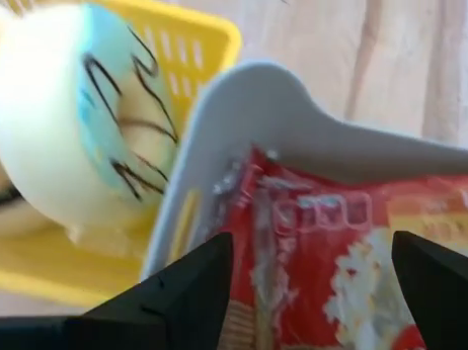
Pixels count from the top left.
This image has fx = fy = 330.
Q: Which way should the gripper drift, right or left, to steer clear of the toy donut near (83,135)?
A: right
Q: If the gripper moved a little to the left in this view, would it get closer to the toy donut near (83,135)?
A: yes
